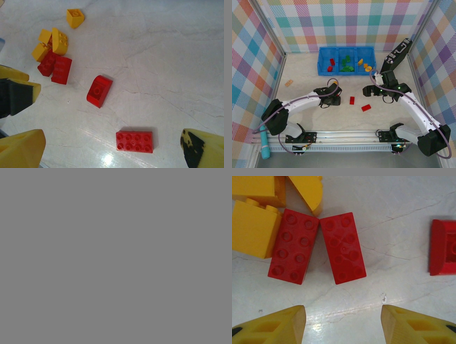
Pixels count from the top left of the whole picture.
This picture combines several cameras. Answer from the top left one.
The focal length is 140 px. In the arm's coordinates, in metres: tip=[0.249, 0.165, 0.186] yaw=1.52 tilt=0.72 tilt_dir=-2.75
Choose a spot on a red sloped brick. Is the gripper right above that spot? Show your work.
Red sloped brick: at (99, 91)
Where the gripper would land: (145, 118)
Gap right in the picture ≈ -0.086 m
Gap up in the picture ≈ 0.054 m
Picture right, in the arm's axes = (cos(yaw), sin(yaw)) = (cos(1.52), sin(1.52)) = (0.051, 0.999)
Picture up, in the arm's axes = (-sin(yaw), cos(yaw)) = (-0.999, 0.051)
Move = gap right × picture right + gap up × picture up = -0.086 × (0.051, 0.999) + 0.054 × (-0.999, 0.051) = (-0.058, -0.083) m
Goal = tip + move = (0.249, 0.165) + (-0.058, -0.083) = (0.191, 0.082) m
Length of the move = √((-0.058)² + (-0.083)²) = 0.101 m
Lined up (within 0.02 m)? 0.101 ≥ 0.02, so no
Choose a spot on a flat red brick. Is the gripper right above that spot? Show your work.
Flat red brick: at (134, 141)
Where the gripper would land: (145, 118)
Gap right in the picture ≈ -0.019 m
Gap up in the picture ≈ -0.039 m
Picture right, in the arm's axes = (cos(yaw), sin(yaw)) = (cos(1.52), sin(1.52)) = (0.051, 0.999)
Picture up, in the arm's axes = (-sin(yaw), cos(yaw)) = (-0.999, 0.051)
Move = gap right × picture right + gap up × picture up = -0.019 × (0.051, 0.999) + (-0.039) × (-0.999, 0.051) = (0.038, -0.021) m
Goal = tip + move = (0.249, 0.165) + (0.038, -0.021) = (0.287, 0.144) m
Length of the move = √(0.038² + (-0.021)²) = 0.043 m
Lined up (within 0.02 m)? 0.043 ≥ 0.02, so no
